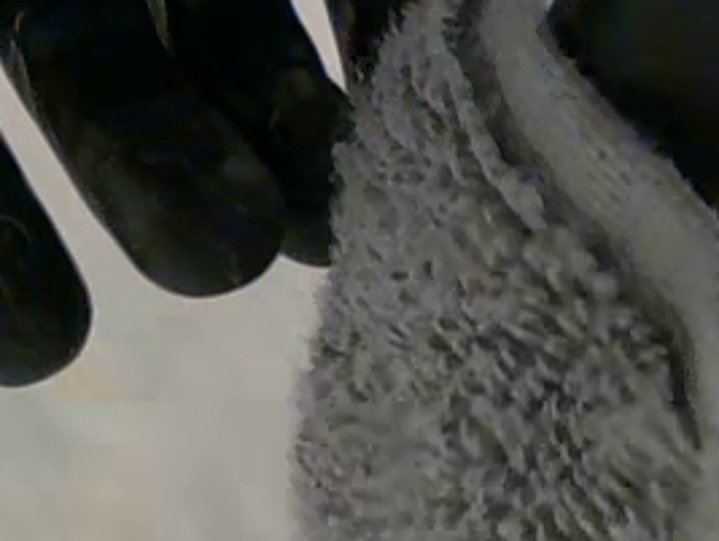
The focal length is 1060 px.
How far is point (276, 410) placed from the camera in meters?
0.51

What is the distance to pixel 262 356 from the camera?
513 millimetres

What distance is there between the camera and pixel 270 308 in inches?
20.44

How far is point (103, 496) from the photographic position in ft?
1.60

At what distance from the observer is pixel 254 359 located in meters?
0.51

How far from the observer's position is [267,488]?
0.50 m

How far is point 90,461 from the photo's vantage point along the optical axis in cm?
49.1
